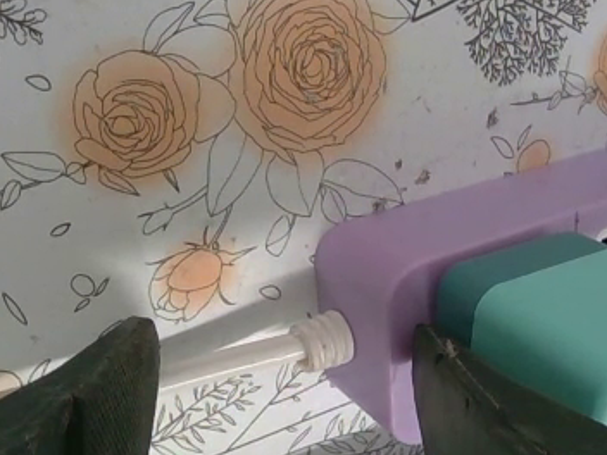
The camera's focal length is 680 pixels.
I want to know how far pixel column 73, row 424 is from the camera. Pixel column 73, row 424 sits about 9.0 centimetres away.
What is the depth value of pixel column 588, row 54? Estimated at 19.6 centimetres.
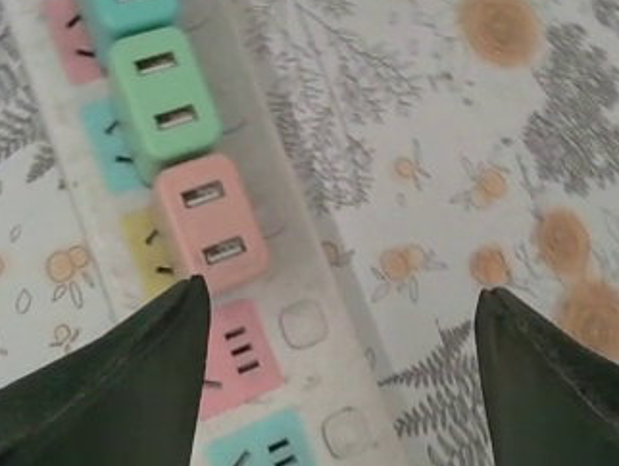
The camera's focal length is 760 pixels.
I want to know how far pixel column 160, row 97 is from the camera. Pixel column 160, row 97 sits about 23.1 centimetres away.
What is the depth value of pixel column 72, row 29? Estimated at 27.5 centimetres.
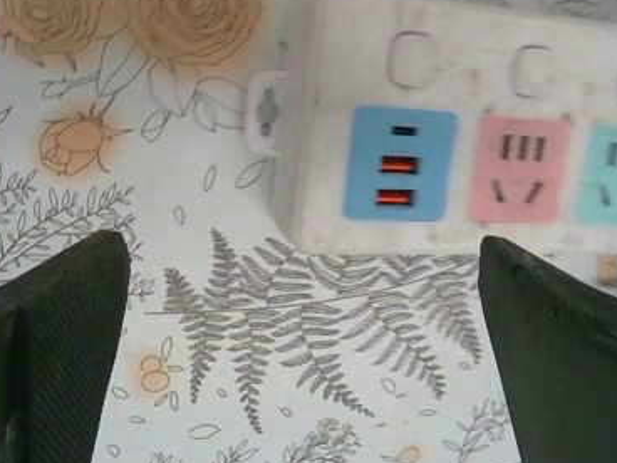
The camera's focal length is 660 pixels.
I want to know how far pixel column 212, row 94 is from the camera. Pixel column 212, row 94 sits about 20.3 centimetres away.
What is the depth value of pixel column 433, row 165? Estimated at 19.9 centimetres.
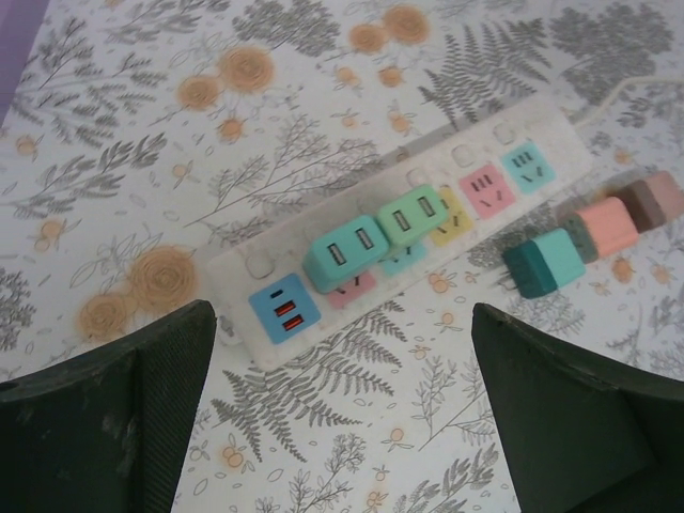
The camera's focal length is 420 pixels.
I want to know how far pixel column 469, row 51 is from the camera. Pixel column 469, row 51 sits about 36.8 centimetres away.
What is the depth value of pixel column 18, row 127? Estimated at 28.2 centimetres.
